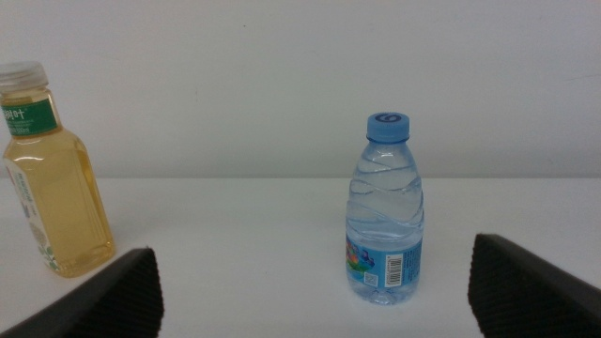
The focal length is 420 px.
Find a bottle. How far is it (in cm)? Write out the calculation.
Location: (385, 205)
Edges: (385, 113), (385, 304)
Size in pixels = 304 - 113 = 191 px
Real size ≈ 16.4 cm
Depth = focal length · real size / size in pixels = 420 · 16.4 / 191 = 36.1 cm
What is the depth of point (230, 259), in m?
0.444
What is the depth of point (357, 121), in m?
0.631
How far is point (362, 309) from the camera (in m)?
0.380
